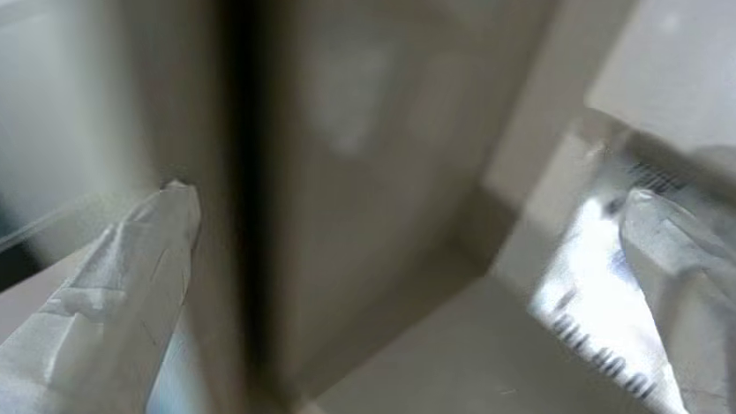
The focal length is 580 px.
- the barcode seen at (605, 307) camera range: 28.1 centimetres
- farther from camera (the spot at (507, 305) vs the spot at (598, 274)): The spot at (507, 305)
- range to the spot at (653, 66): 25.2 centimetres
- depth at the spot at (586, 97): 28.0 centimetres
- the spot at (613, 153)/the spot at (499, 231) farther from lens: The spot at (499, 231)
